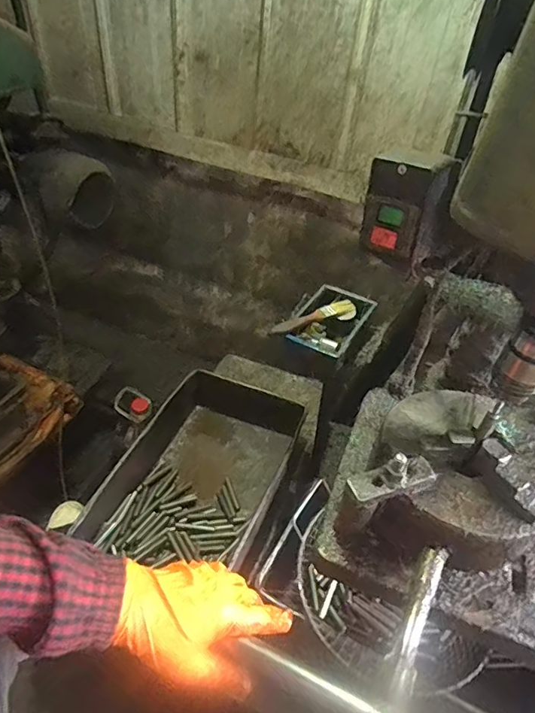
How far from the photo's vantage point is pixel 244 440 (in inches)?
43.20

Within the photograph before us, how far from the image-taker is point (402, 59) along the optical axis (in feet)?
3.55

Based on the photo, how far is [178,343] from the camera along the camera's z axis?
217.4cm

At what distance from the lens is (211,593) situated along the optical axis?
0.45 meters

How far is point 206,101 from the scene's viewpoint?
1.33 meters

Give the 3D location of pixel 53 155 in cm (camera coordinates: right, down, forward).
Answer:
(-50.2, -47.1, 111.3)

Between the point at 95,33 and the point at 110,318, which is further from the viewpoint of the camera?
the point at 110,318

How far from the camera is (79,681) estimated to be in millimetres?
1215

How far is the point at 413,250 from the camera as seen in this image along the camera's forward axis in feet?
1.42

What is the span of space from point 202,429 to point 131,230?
1.10 metres

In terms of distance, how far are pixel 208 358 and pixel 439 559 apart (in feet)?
5.48

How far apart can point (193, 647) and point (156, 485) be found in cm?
57.5

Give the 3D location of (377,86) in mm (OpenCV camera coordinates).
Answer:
(259, -636, 1126)

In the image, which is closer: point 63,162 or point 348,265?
point 63,162

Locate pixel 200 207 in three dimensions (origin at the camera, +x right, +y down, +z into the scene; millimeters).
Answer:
(-223, -497, 1584)

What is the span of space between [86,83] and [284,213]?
721 millimetres

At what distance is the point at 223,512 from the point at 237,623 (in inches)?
20.20

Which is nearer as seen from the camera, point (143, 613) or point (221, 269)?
point (143, 613)

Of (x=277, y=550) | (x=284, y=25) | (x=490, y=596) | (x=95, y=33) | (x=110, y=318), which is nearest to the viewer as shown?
(x=490, y=596)

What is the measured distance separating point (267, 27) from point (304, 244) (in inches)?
23.45

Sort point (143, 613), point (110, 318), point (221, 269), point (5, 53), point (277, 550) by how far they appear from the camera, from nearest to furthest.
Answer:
point (143, 613) < point (277, 550) < point (5, 53) < point (221, 269) < point (110, 318)

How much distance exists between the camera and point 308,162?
52.42 inches

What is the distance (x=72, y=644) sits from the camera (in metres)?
0.38
